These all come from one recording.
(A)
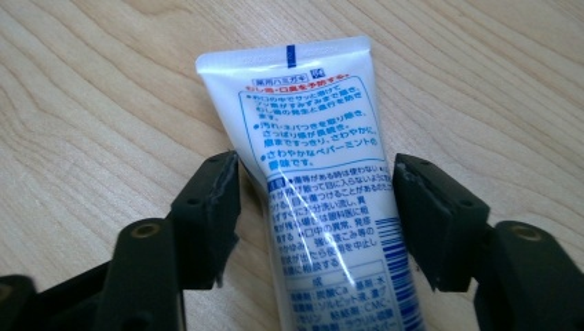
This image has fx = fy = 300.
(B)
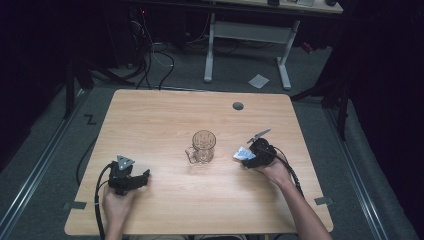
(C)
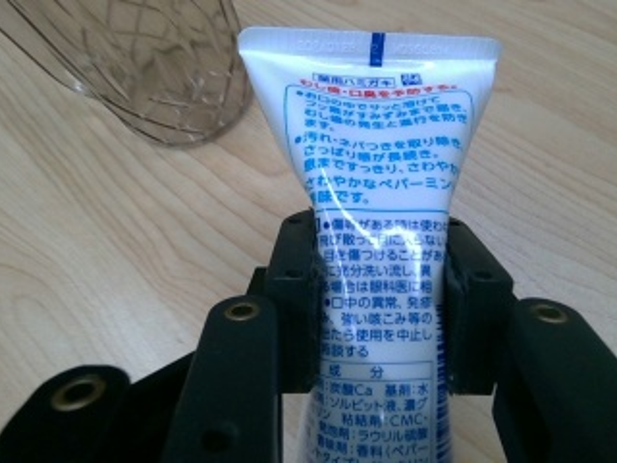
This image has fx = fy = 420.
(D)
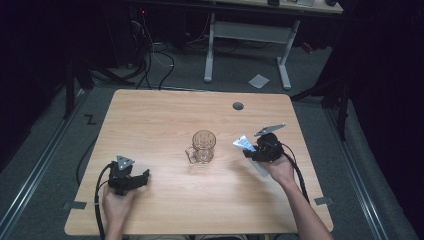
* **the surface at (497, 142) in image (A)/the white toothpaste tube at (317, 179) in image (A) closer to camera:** The white toothpaste tube at (317, 179) in image (A).
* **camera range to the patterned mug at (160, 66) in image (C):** 0.163 metres.
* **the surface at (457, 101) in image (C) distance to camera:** 0.089 metres.
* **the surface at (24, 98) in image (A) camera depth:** 0.114 metres.
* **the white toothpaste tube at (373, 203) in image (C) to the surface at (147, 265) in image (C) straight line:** 0.139 metres.
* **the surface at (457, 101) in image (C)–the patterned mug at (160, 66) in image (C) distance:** 0.120 metres.
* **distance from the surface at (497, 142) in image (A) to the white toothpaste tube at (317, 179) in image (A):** 0.079 metres.
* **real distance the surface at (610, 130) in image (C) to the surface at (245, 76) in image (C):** 0.171 metres.
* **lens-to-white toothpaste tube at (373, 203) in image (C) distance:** 0.084 metres.
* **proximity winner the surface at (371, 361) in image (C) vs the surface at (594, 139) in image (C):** The surface at (371, 361) in image (C).
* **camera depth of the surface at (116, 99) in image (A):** 0.114 metres.
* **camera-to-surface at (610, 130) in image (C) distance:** 0.183 metres.
